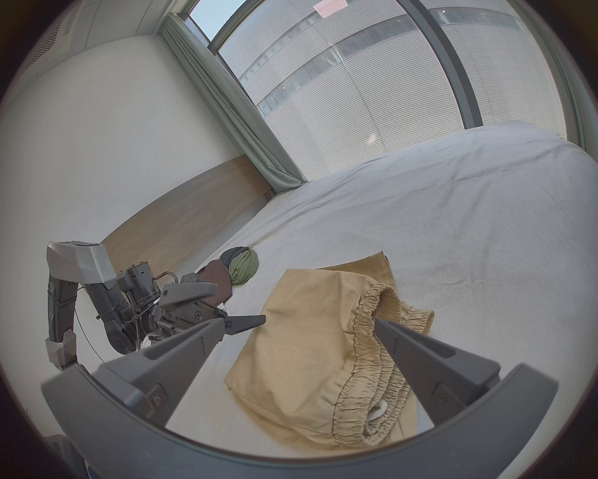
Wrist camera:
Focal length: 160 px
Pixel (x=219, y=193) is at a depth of 106.3 cm.
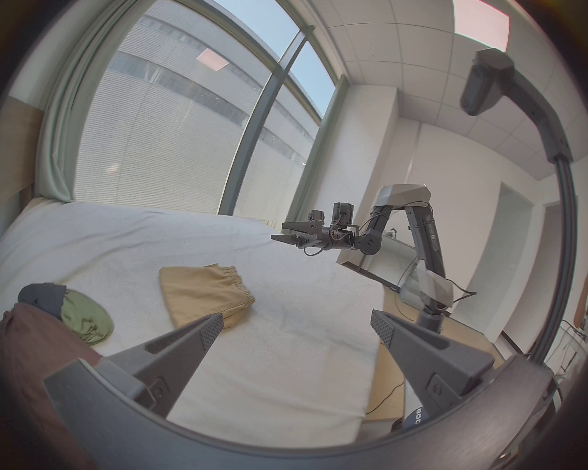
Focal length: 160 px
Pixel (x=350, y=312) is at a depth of 61.0 cm.
